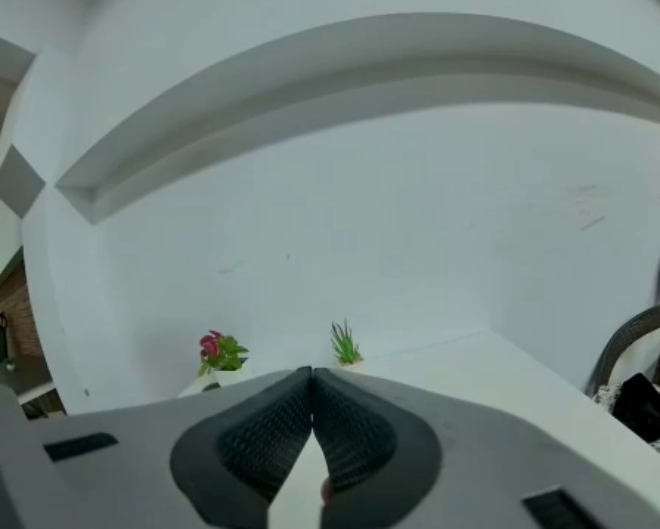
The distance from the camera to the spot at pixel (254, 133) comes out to 50.9 cm.
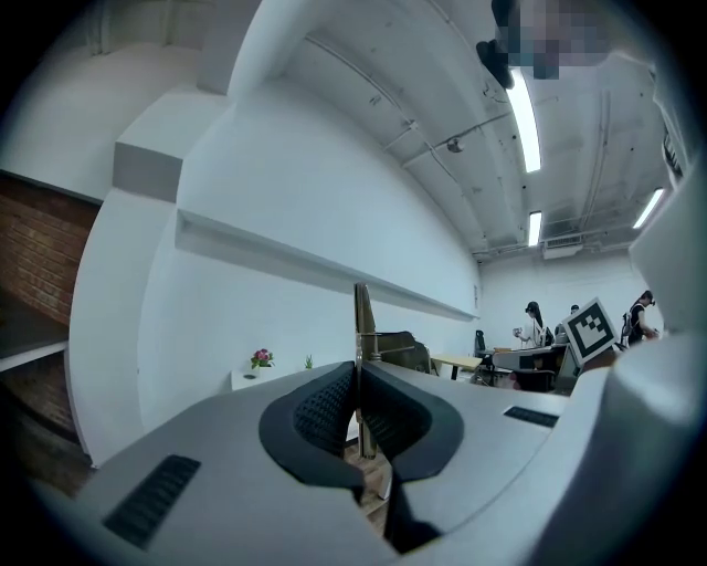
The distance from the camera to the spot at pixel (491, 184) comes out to 205.5 cm.
